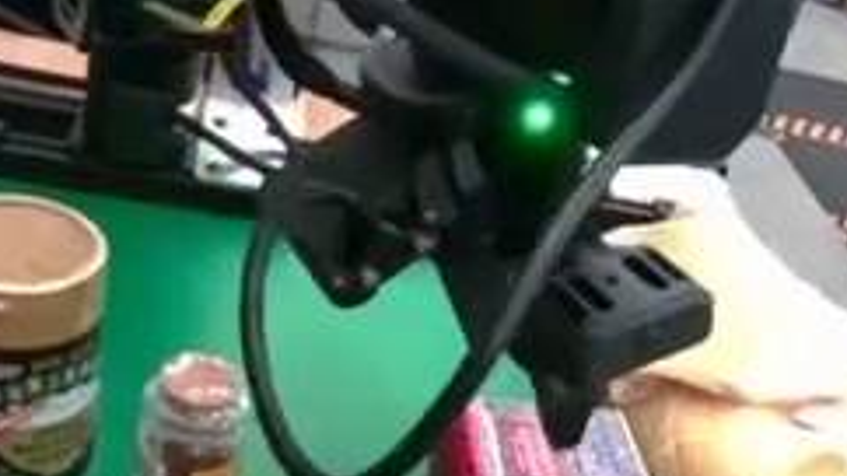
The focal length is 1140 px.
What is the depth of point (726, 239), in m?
0.643
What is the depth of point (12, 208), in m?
0.393
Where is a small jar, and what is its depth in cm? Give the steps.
Position in the image: (197, 390)
Endpoints: (140, 433), (241, 439)
Apparent size = √((241 − 140)² + (439 − 433)²) = 101 px
True size ≈ 3.9 cm
Distance from the camera = focal length × true size ÷ apparent size = 1140 × 3.9 ÷ 101 = 44.0 cm
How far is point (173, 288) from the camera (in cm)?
57.7
